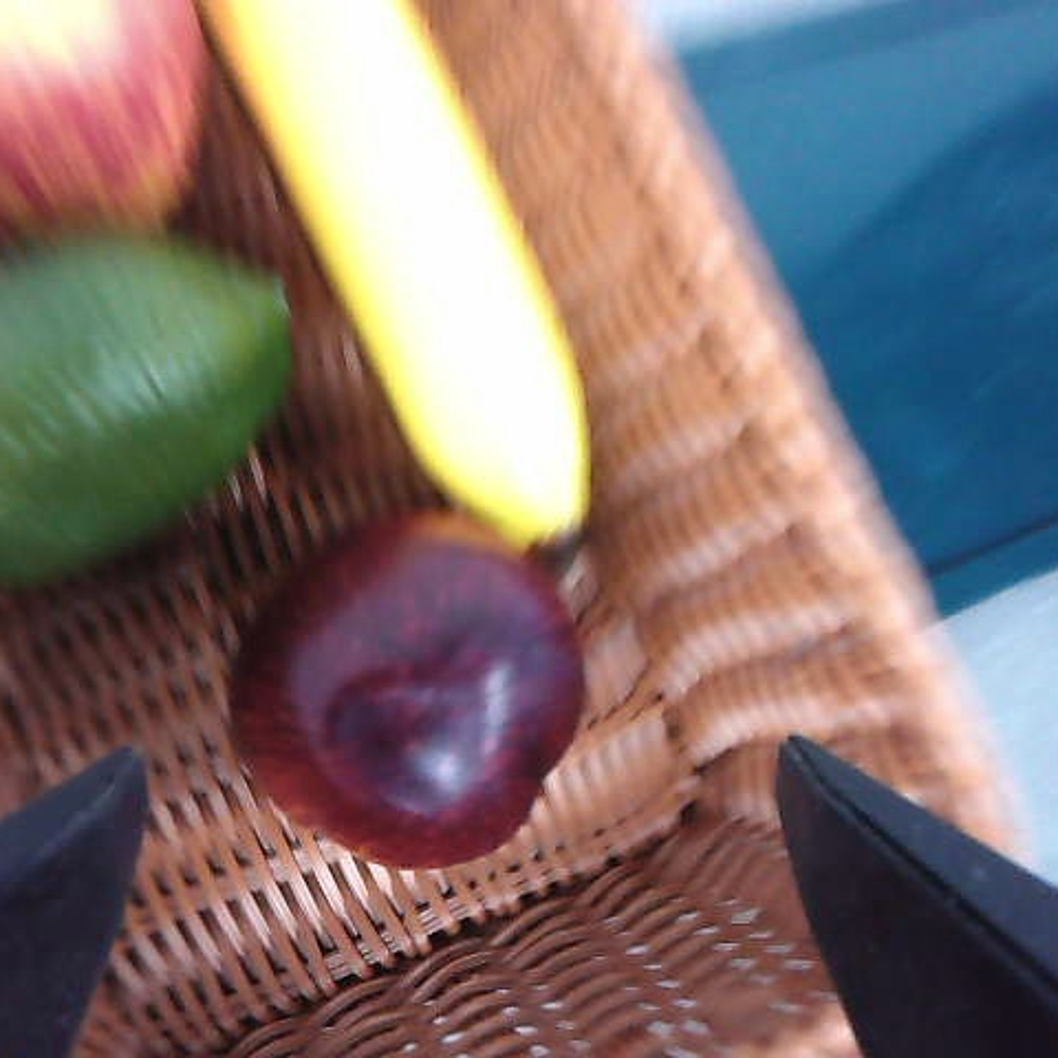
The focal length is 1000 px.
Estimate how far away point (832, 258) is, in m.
0.26
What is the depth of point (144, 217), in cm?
19.0
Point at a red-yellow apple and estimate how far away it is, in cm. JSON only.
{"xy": [12, 91], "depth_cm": 16.9}
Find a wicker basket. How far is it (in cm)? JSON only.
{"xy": [715, 554], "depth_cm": 20.1}
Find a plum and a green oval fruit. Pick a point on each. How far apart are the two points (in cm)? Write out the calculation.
Plum: pixel (411, 691), depth ~ 16.1 cm
Green oval fruit: pixel (56, 406), depth ~ 16.7 cm
Difference in the image plane ~ 7.5 cm
Depth difference = 16.7 - 16.1 = 0.6 cm
Total distance = sqrt(difference in the image plane**2 + depth difference**2) = sqrt(7.5**2 + 0.6**2) = 7.5 cm
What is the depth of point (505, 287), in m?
0.20
